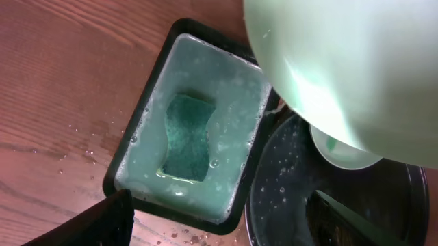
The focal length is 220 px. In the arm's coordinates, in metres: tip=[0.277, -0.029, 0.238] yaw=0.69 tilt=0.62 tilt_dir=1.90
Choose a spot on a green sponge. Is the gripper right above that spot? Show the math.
Green sponge: at (188, 137)
Going straight down, the gripper lands at: (179, 165)
Gap right in the picture: about 0.010 m
Gap up in the picture: about 0.039 m
Picture right, in the arm's axes = (cos(yaw), sin(yaw)) = (cos(0.69), sin(0.69)) = (0.771, 0.637)
Picture up, in the arm's axes = (-sin(yaw), cos(yaw)) = (-0.637, 0.771)
Move = gap right * picture right + gap up * picture up = 0.010 * (0.771, 0.637) + 0.039 * (-0.637, 0.771) = (-0.017, 0.036) m
New position = tip + move = (0.277, -0.029) + (-0.017, 0.036) = (0.260, 0.007) m
Distance to move = sqrt((-0.017)^2 + 0.036^2) = 0.040 m
Lined up (within 0.02 m)? 0.040 >= 0.02, so no
